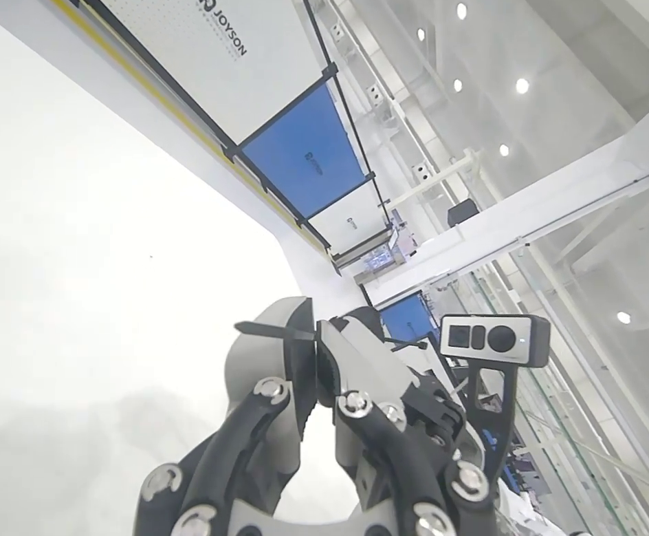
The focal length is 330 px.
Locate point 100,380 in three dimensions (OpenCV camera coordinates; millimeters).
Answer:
(-165, 83, 211)

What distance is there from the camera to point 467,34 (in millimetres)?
5049

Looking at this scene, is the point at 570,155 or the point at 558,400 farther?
the point at 558,400

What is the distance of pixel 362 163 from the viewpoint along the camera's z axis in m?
3.15

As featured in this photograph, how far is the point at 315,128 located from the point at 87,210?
2.58 metres

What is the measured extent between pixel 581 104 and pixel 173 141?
4345mm

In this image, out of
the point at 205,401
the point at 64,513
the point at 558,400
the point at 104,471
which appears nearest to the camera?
the point at 64,513

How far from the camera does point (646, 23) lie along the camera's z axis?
9.749ft

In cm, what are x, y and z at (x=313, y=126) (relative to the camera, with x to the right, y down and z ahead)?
(-9.3, -107.9, 264.6)

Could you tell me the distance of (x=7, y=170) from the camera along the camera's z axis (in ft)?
0.79

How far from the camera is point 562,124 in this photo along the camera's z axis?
4.12 metres

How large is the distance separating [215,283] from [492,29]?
572.0cm

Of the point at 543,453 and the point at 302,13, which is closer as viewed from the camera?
the point at 302,13

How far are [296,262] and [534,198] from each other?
256.2 centimetres

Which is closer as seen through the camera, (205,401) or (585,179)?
(205,401)

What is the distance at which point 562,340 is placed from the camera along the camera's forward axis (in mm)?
4841

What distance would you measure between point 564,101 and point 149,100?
4.45 meters

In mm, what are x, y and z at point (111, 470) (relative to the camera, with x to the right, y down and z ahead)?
(-143, 134, 180)

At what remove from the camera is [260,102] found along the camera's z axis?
2327mm

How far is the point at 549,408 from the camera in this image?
15.554 ft

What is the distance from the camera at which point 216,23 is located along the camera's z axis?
1872mm

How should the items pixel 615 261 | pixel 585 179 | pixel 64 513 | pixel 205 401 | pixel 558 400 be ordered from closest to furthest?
pixel 64 513 < pixel 205 401 < pixel 585 179 < pixel 615 261 < pixel 558 400

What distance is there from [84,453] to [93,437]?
0.01 meters
